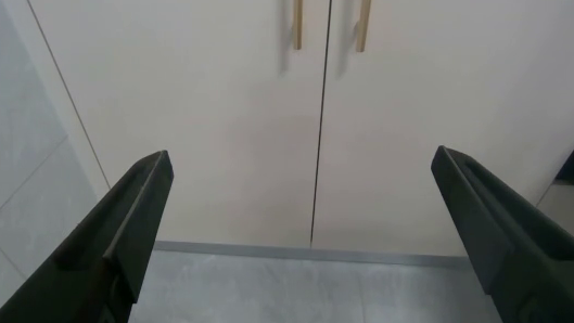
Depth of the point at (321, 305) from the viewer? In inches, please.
It's roughly 29.3in from the lens.
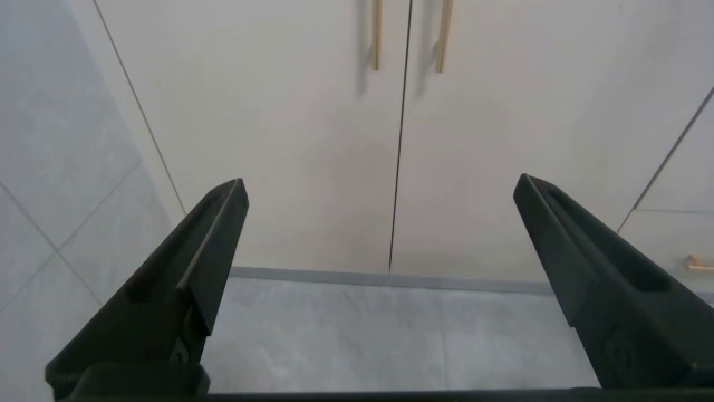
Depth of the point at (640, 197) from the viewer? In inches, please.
It's roughly 21.9in from the lens.
